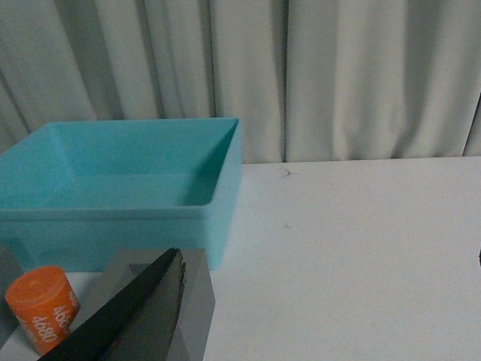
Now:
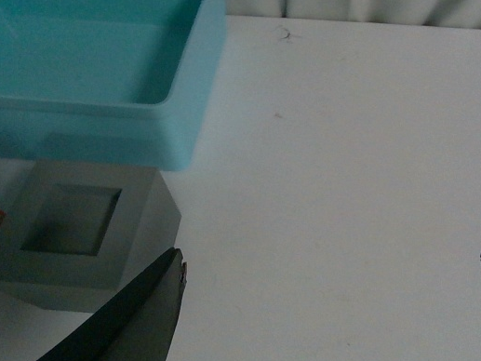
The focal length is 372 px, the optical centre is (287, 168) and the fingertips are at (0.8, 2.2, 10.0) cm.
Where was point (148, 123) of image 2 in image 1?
[194, 222]
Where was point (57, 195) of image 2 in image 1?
[129, 275]
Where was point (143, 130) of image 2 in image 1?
[190, 229]
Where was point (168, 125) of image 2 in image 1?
[209, 224]
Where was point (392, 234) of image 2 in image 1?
[390, 301]
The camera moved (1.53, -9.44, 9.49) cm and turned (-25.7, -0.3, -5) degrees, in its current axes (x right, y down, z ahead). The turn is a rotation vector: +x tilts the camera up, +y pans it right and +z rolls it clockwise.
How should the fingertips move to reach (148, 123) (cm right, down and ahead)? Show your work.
Same point in image 1: (194, 222)
Lens distortion: small
With the camera's turn undone = (194, 222) rotated by (25.7, 0.3, 5) degrees = (195, 43)
Disparity in y = 43 - 123 = -80 px
Pixels from centre = 43 - 168 = -125 px
Depth = (focal length × move down - pixels from centre × move ahead) / disparity = (372 × (-9.44) - (-125) × 9.49) / (-80) = (-3511.68 - (-1186.25)) / (-80) = -2325.43 / (-80) = 29.1 cm
Right of the camera = (x - centre x) × depth / focal length = (148 - 287) × 29.1 / 372 = -10.9 cm
Down from the camera = (y - centre y) × depth / focal length = (123 - 168) × 29.1 / 372 = -3.5 cm
Offset = (right, down, depth) - fingertips = (-10.9, -3.5, 29.1) - (0.8, 2.2, 10.0) = (-11.7, -5.7, 19.1) cm
Is that point where the fingertips would close? no
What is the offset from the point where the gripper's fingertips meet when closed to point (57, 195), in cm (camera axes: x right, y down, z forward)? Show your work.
Same point in image 1: (129, 275)
Lens distortion: small
With the camera's turn undone = (129, 275) rotated by (25.7, 0.3, 5) degrees = (133, 91)
Disparity in y = 91 - 195 = -104 px
Pixels from centre = 91 - 168 = -77 px
Depth = (focal length × move down - pixels from centre × move ahead) / disparity = (372 × (-9.44) - (-77) × 9.49) / (-104) = (-3511.68 - (-730.73)) / (-104) = -2780.95 / (-104) = 26.7 cm
Right of the camera ≈ -16.7 cm
Down from the camera ≈ 2.0 cm
Offset = (right, down, depth) - fingertips = (-16.7, 2.0, 26.7) - (0.8, 2.2, 10.0) = (-17.5, -0.2, 16.7) cm
Is that point where the fingertips would close? no
